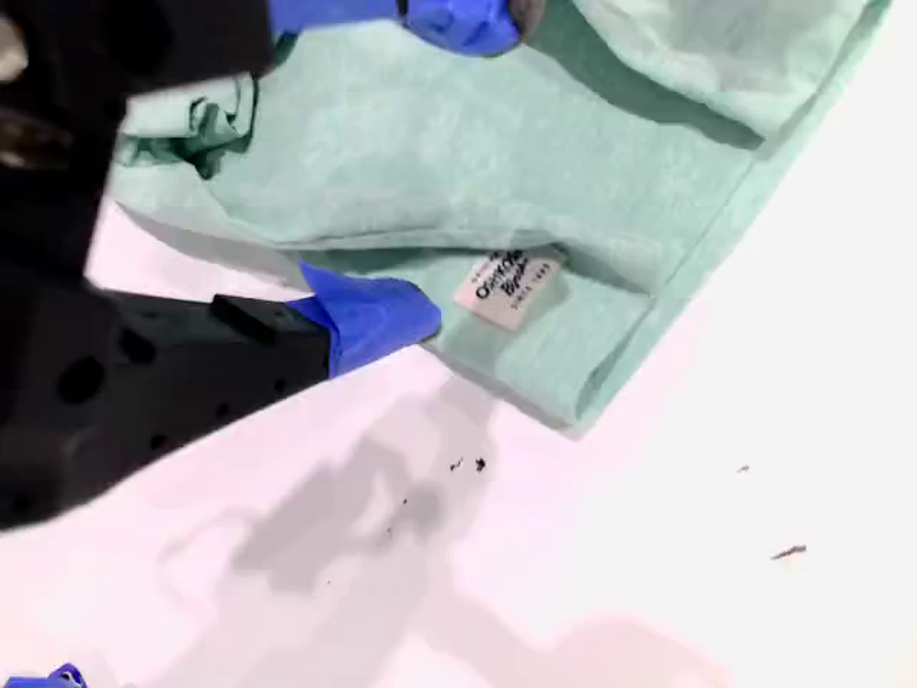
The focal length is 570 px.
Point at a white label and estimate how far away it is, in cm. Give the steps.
Location: (512, 285)
Edge pixels: (481, 317), (536, 248)
Span in the image = √((536 - 481)² + (317 - 248)²) = 88 px
Actual span ≈ 1.9 cm
Distance from the camera = focal length · actual span / span in the image = 570 · 1.9 / 88 = 12.3 cm
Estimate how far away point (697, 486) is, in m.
0.107
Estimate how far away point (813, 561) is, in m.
0.099
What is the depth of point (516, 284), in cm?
12.3
